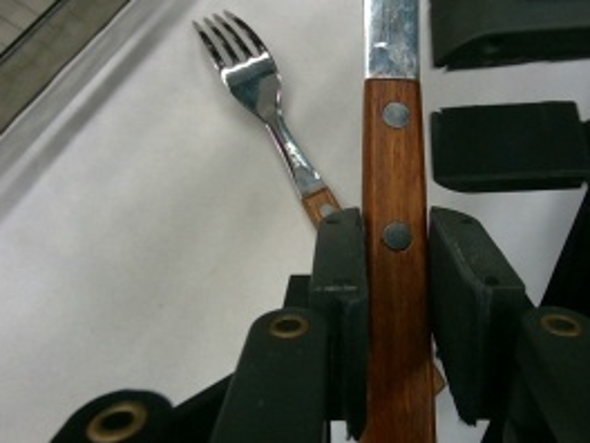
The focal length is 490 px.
Can you tell how far point x=503, y=374 is from the camera?
=> Approximately 68 millimeters
Find the distance between point x=258, y=305 and point x=445, y=262.
=> Approximately 137 millimeters
How much distance lies between point x=503, y=374 and point x=367, y=70, point to point?
=> Approximately 62 millimeters
is point x=280, y=278 closer than 500 millimeters to the camera
(Y/N)
=> Y
